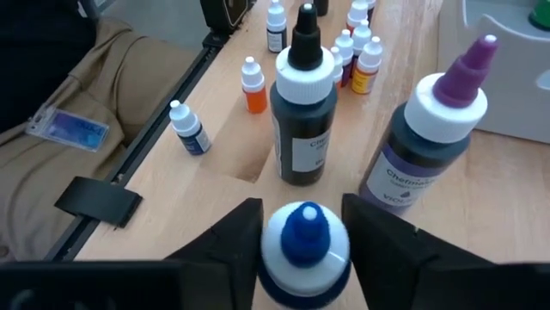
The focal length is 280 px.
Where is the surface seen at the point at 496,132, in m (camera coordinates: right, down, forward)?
(0.164, -0.018, 0.207)

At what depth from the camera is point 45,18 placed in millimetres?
491

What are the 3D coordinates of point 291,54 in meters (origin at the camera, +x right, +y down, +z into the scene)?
(0.006, -0.043, 0.119)

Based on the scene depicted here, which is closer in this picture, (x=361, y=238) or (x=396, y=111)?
(x=361, y=238)

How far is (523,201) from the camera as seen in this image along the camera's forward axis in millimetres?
181

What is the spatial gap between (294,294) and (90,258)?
5.95 inches

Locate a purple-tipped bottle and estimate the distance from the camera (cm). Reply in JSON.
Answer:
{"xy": [426, 147], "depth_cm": 11.8}

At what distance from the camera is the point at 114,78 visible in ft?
1.889

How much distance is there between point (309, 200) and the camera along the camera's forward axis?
0.620 ft

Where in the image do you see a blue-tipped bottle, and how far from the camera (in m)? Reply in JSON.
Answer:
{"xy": [306, 232], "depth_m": 0.073}

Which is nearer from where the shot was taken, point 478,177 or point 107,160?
point 478,177

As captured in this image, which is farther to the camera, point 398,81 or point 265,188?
point 398,81

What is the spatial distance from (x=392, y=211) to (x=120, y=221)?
0.173 metres

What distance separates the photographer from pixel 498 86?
179 millimetres

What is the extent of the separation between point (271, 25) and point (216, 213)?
0.171m

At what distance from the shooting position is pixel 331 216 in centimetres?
9.0

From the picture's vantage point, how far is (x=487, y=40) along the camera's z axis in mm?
88

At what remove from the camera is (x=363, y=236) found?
8.6 centimetres

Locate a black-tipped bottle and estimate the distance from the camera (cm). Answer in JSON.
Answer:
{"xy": [302, 112], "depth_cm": 13.2}
